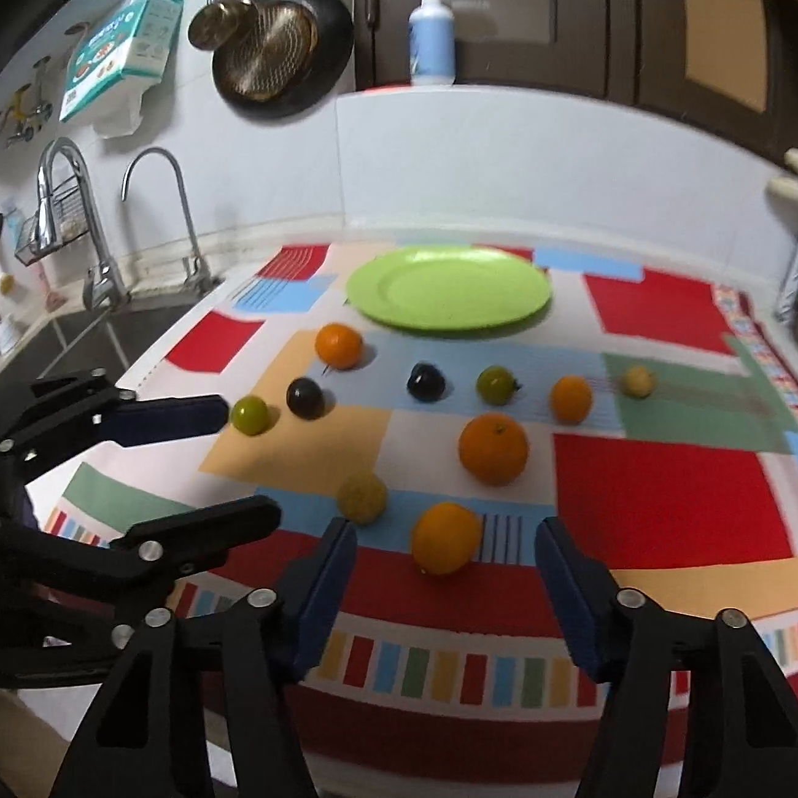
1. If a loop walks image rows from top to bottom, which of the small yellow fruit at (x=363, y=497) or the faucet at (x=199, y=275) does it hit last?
the small yellow fruit
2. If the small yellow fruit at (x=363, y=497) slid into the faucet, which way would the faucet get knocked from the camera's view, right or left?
left
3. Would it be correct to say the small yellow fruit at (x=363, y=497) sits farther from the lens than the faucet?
no
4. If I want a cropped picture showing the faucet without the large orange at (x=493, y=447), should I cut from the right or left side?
right
